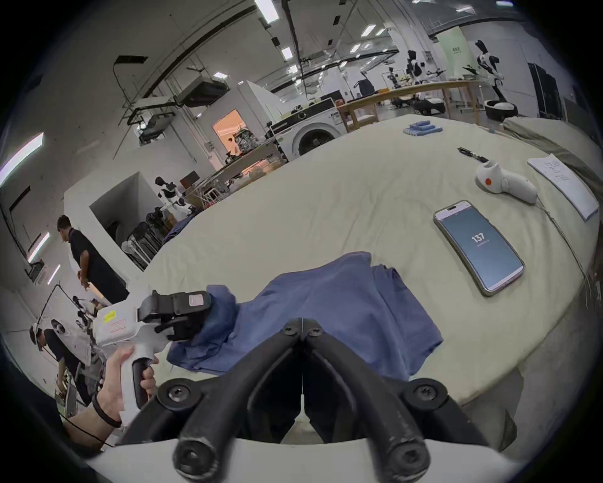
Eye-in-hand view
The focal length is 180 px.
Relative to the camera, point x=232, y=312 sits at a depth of 0.270 meters.
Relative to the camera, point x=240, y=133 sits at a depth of 1.635 meters.
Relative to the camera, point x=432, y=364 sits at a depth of 0.113 meters.
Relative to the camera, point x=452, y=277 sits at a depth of 0.161 meters.
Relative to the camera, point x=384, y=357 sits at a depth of 0.132 meters.
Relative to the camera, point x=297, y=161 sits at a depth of 0.972 meters.
